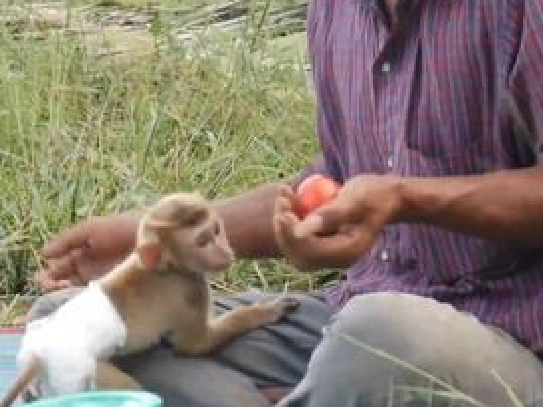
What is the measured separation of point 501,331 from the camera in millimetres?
3045

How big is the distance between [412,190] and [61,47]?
3.53 metres

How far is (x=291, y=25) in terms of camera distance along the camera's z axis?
6932 mm

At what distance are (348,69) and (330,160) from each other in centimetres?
28

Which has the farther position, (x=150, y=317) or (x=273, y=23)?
(x=273, y=23)

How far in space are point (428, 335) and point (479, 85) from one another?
18.2 inches

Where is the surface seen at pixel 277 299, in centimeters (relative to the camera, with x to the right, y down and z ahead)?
(1, 19, 353)

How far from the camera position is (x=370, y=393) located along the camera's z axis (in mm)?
2891

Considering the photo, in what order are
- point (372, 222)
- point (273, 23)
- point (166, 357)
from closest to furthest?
point (372, 222) < point (166, 357) < point (273, 23)

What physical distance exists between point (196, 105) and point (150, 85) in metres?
0.25

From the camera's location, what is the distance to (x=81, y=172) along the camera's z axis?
529 cm

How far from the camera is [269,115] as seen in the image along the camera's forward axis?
5.83 m

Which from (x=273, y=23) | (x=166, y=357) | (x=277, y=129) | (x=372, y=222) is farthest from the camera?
(x=273, y=23)

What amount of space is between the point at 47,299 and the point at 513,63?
1.07 meters

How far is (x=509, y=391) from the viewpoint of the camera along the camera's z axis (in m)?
2.68

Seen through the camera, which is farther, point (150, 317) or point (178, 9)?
point (178, 9)

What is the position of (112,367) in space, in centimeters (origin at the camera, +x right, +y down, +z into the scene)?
(-29, 30, 321)

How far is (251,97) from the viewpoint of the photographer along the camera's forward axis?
585 cm

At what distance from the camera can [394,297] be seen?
2900 millimetres

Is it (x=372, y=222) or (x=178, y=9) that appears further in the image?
(x=178, y=9)

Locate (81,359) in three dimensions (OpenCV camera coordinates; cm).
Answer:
(-32, 27, 302)

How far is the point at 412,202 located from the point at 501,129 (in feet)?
0.93

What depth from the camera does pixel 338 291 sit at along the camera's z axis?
3.58m
